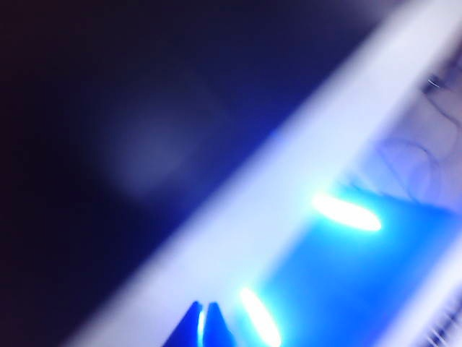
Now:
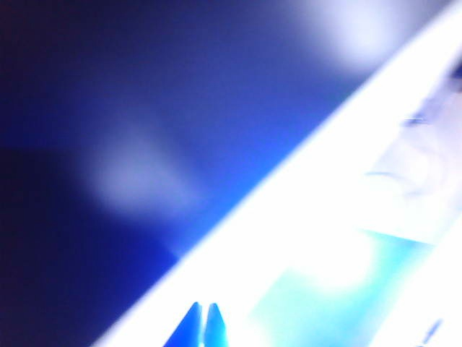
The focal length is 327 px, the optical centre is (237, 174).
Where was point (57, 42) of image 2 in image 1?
out of view
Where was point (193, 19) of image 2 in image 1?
out of view
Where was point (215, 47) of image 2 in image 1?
out of view
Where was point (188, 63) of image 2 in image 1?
out of view
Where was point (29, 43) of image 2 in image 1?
out of view
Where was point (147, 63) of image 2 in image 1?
out of view
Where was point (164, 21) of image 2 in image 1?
out of view
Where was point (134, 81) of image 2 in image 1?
out of view
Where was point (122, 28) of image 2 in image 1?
out of view
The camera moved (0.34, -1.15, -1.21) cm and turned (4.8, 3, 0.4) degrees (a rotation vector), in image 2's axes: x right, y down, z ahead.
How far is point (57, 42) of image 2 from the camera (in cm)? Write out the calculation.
In image 1: out of view, so can't triangulate
Depth by eye ≈ 7.4 cm
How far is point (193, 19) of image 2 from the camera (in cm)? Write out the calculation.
In image 1: out of view, so can't triangulate
Depth by eye ≈ 8.7 cm
